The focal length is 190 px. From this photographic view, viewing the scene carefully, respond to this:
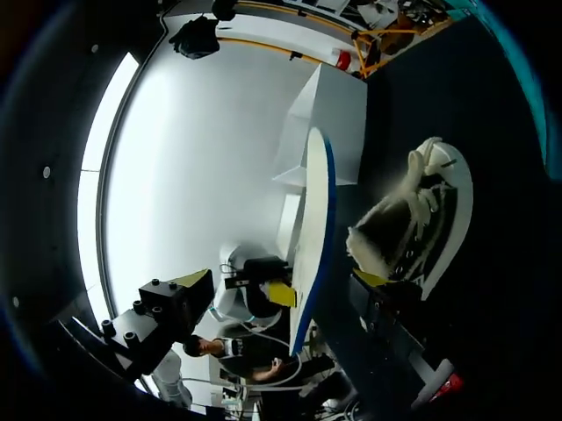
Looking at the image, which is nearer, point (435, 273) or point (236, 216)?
point (435, 273)

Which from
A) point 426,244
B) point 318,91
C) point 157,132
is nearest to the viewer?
point 426,244

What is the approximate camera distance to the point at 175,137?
4.578 ft

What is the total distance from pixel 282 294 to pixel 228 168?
149.4cm

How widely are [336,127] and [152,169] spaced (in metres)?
1.671

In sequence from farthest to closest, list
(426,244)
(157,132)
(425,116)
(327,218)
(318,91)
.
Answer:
(157,132), (318,91), (425,116), (426,244), (327,218)

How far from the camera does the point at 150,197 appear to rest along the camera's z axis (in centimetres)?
140.2

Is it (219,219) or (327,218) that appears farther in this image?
(219,219)

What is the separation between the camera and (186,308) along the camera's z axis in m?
0.071

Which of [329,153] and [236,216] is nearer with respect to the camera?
[329,153]

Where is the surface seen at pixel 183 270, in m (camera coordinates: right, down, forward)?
(-0.946, 0.590, 1.521)

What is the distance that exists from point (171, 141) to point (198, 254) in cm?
107.4

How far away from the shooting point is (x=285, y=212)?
158.1 cm

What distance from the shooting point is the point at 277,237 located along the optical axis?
1.719m

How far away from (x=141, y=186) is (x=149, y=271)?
0.836m

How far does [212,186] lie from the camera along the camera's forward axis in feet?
5.029

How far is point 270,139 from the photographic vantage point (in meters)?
1.589

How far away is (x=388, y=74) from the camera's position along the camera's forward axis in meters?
0.291

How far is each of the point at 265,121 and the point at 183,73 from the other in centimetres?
104.8

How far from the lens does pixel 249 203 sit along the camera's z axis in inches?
63.94

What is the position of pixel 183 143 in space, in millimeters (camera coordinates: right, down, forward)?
(-880, -586, 1423)

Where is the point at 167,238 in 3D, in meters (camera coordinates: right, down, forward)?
(-1.063, 0.272, 1.467)

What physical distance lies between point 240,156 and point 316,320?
1436 millimetres
